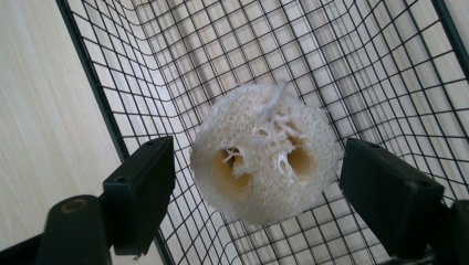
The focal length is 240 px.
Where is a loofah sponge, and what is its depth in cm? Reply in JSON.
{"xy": [264, 156], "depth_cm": 10.0}
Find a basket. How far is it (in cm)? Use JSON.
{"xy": [366, 56], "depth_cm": 16.7}
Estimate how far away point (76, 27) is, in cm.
11.1
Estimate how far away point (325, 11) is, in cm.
17.0
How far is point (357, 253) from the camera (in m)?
0.173
